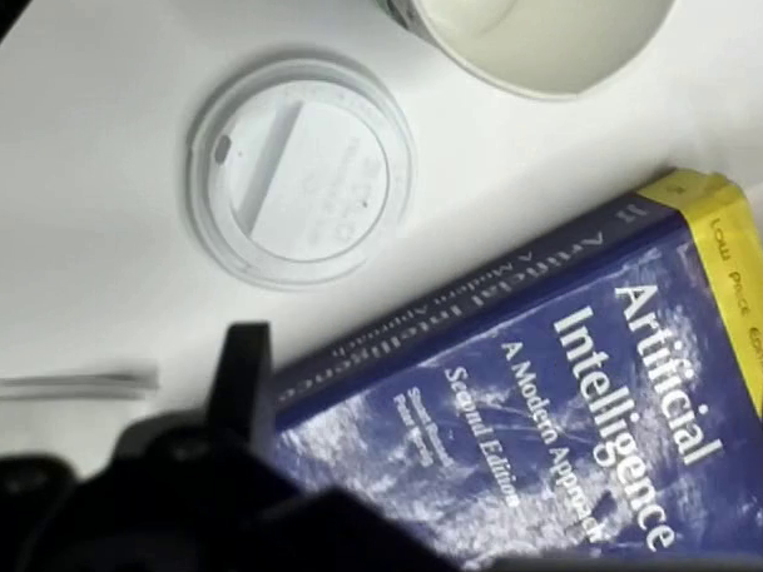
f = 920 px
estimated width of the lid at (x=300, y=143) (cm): 8.4
